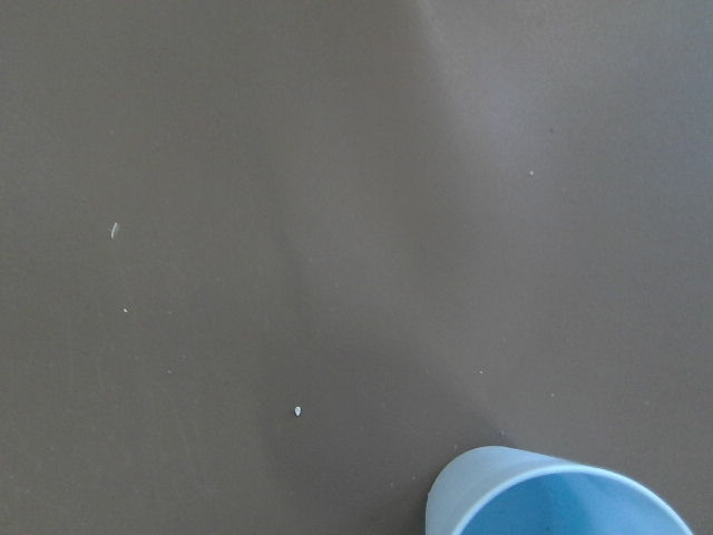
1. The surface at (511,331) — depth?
21.7 cm
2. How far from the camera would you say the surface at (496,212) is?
22.4 cm
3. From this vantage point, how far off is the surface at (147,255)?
22.0 cm
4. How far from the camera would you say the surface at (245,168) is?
22.5 cm
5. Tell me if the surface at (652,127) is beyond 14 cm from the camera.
Yes
